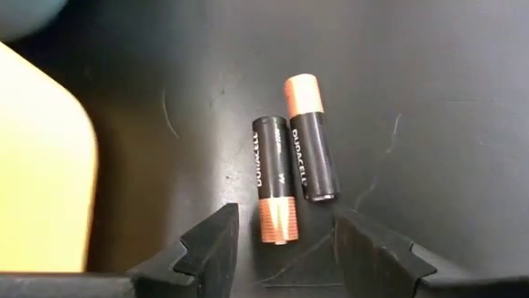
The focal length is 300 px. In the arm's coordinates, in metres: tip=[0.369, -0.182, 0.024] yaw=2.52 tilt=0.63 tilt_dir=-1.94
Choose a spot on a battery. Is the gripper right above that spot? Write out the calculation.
Battery: pixel (278, 220)
Where the gripper would land: (285, 219)
Gap right in the picture ≈ -0.002 m
Gap up in the picture ≈ 0.000 m
Picture right, in the arm's axes = (cos(yaw), sin(yaw)) = (cos(2.52), sin(2.52)) = (-0.813, 0.582)
Picture up, in the arm's axes = (-sin(yaw), cos(yaw)) = (-0.582, -0.813)
Move = gap right × picture right + gap up × picture up = -0.002 × (-0.813, 0.582) + 0.000 × (-0.582, -0.813) = (0.002, -0.001) m
Goal = tip + move = (0.369, -0.182) + (0.002, -0.001) = (0.371, -0.183) m
Distance to move = √(0.002² + (-0.001)²) = 0.002 m
Lined up (within 0.02 m)? 0.002 < 0.02, so yes
